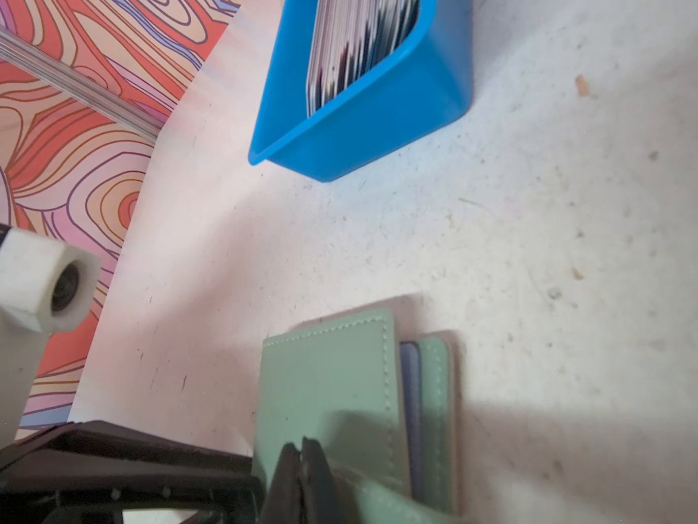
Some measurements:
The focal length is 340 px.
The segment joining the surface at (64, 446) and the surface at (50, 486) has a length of 4.0 centimetres.
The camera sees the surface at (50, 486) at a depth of 8.5 centimetres.
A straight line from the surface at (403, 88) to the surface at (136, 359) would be 34.3 centimetres long.
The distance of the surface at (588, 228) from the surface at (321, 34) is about 10.9 centimetres.
